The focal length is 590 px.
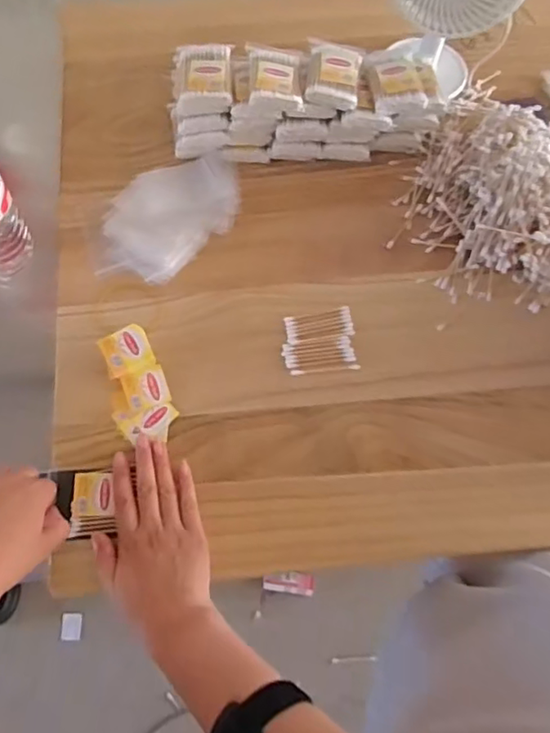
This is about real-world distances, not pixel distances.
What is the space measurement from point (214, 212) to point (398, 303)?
0.228 meters

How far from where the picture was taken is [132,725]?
0.918 meters

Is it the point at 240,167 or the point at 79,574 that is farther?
the point at 240,167

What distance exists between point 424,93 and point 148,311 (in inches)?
15.10

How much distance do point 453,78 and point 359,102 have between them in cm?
20.1

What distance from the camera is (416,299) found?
648mm

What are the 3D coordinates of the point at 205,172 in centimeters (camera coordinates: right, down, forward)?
(-8.4, -23.1, 66.7)

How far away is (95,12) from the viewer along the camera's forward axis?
75.5cm

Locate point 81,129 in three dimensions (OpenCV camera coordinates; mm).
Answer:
(-241, -294, 678)

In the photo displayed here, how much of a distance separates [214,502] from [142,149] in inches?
16.61

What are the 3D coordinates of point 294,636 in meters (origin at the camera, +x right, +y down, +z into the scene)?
(0.025, 0.427, 0.997)

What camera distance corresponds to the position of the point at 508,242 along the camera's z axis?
2.086 ft

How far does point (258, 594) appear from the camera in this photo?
3.287ft

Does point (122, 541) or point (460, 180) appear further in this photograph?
point (460, 180)

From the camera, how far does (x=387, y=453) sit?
1.924 ft

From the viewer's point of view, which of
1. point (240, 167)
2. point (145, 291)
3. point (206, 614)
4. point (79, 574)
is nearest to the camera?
point (206, 614)

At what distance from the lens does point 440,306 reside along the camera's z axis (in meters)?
0.650

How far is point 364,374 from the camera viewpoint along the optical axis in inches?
24.32

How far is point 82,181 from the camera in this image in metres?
0.653

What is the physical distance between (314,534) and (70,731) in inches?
24.42

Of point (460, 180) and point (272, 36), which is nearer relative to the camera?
point (460, 180)

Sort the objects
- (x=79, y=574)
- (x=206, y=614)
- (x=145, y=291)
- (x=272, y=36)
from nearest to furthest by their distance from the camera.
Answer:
(x=206, y=614), (x=79, y=574), (x=145, y=291), (x=272, y=36)

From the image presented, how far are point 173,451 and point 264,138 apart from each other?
1.211ft
